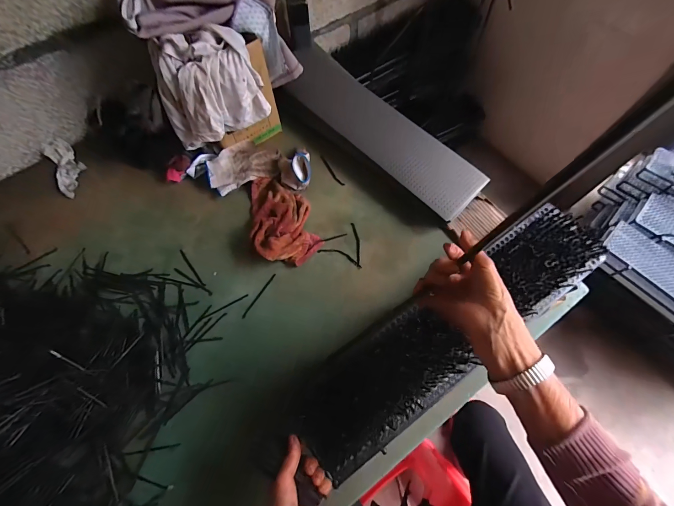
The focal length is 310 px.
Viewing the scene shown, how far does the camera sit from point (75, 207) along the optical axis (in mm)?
713

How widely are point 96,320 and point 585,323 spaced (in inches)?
58.57

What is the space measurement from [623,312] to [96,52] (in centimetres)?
167.2

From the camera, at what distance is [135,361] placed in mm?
591

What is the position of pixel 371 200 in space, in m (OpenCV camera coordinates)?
(0.080, -0.124, 0.721)

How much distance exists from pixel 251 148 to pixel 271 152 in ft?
0.17

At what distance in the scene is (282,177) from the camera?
708 millimetres

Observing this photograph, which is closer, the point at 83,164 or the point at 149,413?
the point at 149,413

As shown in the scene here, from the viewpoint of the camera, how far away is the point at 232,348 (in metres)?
0.61

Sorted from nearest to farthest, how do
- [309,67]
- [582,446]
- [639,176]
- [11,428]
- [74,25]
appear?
[582,446] < [11,428] < [74,25] < [309,67] < [639,176]

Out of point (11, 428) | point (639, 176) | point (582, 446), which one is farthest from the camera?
point (639, 176)

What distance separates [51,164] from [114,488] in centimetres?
71.1

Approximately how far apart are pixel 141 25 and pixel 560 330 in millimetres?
1495

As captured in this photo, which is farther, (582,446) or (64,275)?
(64,275)

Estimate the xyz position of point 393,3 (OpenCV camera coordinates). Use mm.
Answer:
(190, -845, 1042)

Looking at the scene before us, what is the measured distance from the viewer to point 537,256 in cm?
53.7

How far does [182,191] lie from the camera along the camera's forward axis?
29.04 inches

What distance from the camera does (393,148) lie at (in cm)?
77.2

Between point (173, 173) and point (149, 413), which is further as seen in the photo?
point (173, 173)

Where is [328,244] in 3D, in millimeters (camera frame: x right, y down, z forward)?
(-20, -20, 678)

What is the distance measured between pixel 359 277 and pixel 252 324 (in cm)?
24.0

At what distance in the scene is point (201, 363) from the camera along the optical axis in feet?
1.94

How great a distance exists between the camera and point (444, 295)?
1.249ft
